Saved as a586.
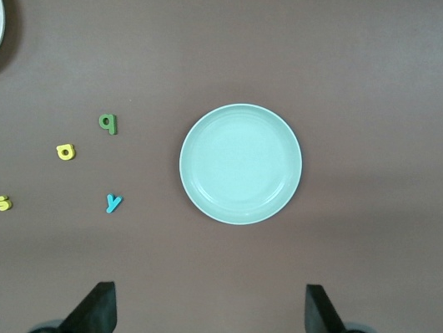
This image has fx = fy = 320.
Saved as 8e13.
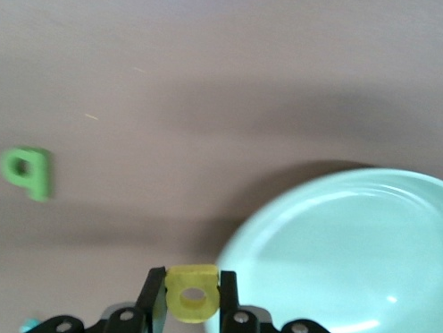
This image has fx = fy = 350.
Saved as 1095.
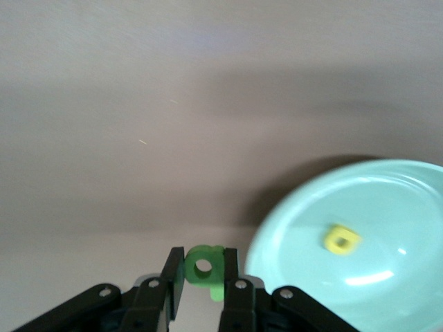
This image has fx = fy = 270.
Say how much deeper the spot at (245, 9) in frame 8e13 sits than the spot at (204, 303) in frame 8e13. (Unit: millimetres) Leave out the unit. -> 38
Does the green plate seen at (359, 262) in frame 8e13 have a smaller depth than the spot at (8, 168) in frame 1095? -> no
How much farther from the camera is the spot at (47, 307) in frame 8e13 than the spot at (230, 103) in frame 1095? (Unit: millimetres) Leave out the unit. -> 54
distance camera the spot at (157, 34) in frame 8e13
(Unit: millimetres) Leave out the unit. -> 192
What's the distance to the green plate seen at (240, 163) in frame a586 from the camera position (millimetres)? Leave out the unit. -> 545
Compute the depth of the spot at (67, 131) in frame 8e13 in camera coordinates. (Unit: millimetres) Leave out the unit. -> 206
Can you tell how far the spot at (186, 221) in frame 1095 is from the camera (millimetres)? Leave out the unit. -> 231
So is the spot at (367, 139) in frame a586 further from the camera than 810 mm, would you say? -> no
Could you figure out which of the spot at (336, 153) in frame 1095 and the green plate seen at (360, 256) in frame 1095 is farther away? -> green plate seen at (360, 256) in frame 1095
